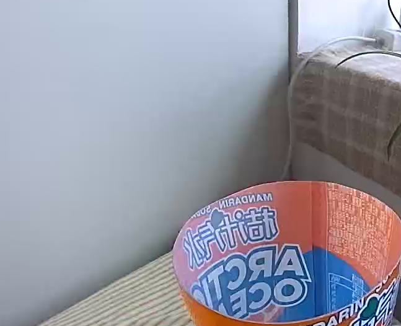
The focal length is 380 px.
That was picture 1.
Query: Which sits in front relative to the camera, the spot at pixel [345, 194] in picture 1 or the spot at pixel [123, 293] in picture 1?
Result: The spot at pixel [345, 194] in picture 1.
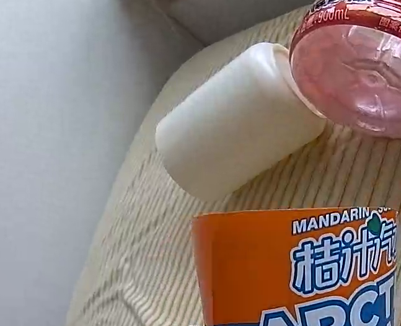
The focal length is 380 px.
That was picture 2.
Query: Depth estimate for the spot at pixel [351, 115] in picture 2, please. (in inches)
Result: Approximately 7.3 inches.
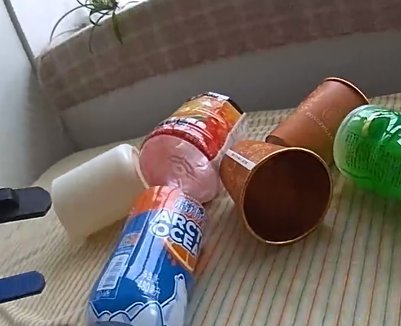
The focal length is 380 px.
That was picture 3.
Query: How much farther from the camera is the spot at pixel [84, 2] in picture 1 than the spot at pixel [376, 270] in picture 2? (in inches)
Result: 12.4 inches.
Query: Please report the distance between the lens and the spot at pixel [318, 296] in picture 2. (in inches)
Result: Approximately 3.1 inches.
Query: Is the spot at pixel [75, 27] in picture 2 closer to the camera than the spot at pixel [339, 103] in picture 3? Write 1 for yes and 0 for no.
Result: 0
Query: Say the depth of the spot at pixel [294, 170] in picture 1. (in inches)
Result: Approximately 24.0 inches.
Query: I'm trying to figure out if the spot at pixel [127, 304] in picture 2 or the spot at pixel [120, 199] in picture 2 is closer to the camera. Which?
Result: The spot at pixel [127, 304] in picture 2.
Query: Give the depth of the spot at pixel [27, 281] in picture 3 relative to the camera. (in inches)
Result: Approximately 11.0 inches.
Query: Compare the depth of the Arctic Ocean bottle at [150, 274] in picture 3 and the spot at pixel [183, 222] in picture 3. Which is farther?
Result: The spot at pixel [183, 222] in picture 3.
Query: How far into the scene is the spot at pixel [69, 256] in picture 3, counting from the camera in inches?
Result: Approximately 15.8 inches.
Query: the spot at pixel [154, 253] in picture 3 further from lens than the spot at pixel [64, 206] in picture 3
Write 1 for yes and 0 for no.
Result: 0
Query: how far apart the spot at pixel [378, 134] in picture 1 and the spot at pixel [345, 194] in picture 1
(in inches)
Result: Approximately 14.6 inches.
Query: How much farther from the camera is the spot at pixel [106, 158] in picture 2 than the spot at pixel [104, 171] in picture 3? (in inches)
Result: 8.3 inches.
